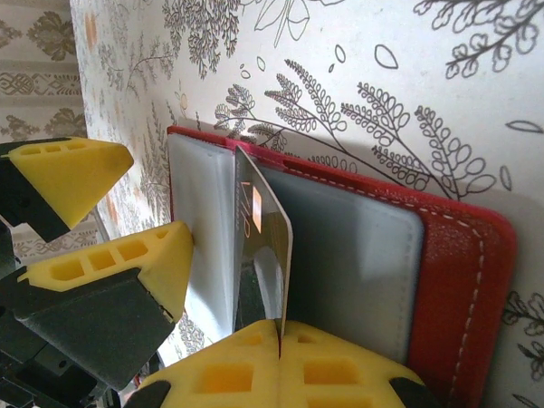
Of the credit cards @ [264, 235] and point [28, 208], the camera is closer to the credit cards @ [264, 235].
The distance separating point [388, 364] and the credit cards @ [264, 235] is roughly 0.043 meters.
Point [462, 140] has a depth from the camera of 0.059 meters.
From the look of it, point [427, 383] is 0.068 meters from the camera.
The range from the camera to point [70, 312] is 0.113 meters.
Seen from the camera, of point [296, 88] and point [296, 355] the further one is point [296, 88].
Looking through the camera, point [388, 364] is about 0.067 meters away.
